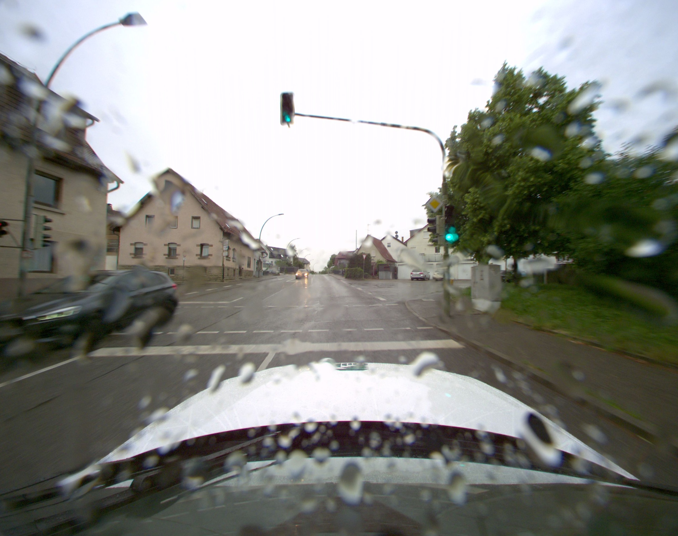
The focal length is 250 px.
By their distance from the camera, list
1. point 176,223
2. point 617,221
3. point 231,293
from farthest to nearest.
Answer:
1. point 176,223
2. point 231,293
3. point 617,221

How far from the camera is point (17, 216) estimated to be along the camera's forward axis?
876cm

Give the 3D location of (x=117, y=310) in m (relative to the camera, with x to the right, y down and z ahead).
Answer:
(-5.58, 1.06, 6.26)

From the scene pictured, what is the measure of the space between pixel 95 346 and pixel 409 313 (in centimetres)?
812

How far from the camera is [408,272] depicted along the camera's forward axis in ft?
126

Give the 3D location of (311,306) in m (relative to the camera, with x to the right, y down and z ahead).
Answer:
(-1.32, 1.63, 10.56)

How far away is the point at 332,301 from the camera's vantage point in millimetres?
11867

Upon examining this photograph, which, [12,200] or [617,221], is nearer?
[617,221]

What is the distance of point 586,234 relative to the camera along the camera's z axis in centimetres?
684

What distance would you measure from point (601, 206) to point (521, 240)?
345 cm

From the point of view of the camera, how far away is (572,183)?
23.2ft

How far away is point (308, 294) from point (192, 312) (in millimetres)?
6728

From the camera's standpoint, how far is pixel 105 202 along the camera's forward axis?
38.7 feet

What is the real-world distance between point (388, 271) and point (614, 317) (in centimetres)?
3040

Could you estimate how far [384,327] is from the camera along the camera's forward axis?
6531 millimetres

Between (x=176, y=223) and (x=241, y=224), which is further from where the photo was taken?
(x=241, y=224)

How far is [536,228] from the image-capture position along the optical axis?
911 centimetres

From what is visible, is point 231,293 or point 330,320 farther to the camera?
point 231,293

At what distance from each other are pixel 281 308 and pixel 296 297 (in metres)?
3.66

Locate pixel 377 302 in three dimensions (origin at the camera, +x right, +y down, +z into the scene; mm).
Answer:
(1467, 1572, 11104)

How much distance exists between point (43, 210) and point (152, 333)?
8.08 meters

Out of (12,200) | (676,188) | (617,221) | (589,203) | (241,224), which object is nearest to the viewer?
(676,188)

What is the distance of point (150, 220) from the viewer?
27337mm
